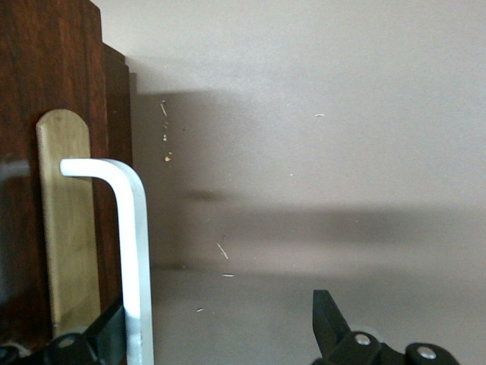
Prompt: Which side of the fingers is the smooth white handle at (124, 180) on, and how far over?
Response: Roughly 41 millimeters left.

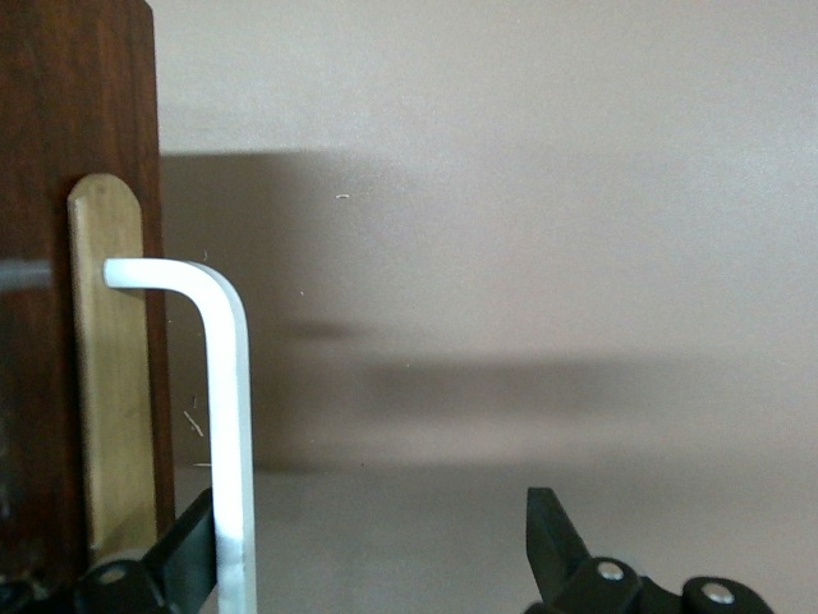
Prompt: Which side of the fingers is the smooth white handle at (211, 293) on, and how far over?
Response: Roughly 41 millimeters left.

